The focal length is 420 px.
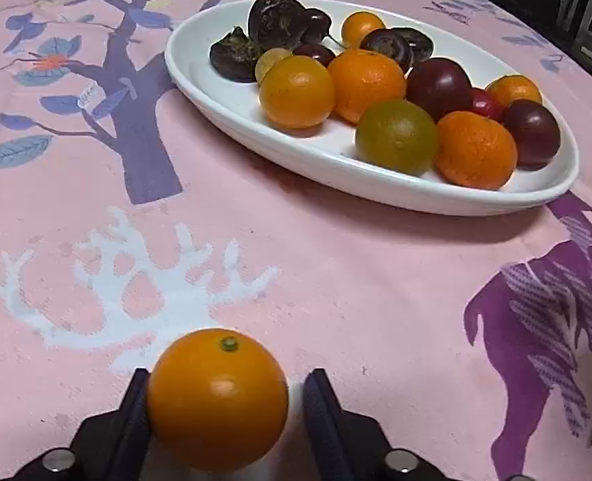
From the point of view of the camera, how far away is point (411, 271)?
0.17 metres

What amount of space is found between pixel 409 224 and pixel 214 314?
9.6 centimetres

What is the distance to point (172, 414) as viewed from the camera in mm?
90

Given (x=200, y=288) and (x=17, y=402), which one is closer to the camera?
(x=17, y=402)

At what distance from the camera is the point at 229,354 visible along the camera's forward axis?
0.10m

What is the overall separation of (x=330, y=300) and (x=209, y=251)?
4.9 cm

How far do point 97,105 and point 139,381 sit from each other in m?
0.18

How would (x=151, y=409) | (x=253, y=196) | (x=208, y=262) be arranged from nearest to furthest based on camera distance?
(x=151, y=409) < (x=208, y=262) < (x=253, y=196)

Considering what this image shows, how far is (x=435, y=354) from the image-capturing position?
0.14m

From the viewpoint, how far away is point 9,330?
0.391 feet

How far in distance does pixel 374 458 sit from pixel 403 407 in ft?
0.17

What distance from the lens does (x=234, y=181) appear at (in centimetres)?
18.2

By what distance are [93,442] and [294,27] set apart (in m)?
0.28

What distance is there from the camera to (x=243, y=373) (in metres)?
0.09

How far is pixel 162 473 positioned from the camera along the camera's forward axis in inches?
4.02

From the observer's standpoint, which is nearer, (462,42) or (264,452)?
(264,452)

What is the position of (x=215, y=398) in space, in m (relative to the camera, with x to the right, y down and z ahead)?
(-0.018, 0.036, 0.090)

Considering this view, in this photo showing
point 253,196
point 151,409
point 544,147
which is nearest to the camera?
point 151,409

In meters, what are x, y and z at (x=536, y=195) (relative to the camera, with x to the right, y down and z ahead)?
(0.103, -0.021, 0.160)

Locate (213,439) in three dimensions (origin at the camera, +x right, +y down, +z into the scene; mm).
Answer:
(-18, 46, 89)

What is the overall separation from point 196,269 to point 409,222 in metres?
0.10

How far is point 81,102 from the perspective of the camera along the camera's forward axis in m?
0.22

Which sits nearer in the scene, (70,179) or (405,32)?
(70,179)
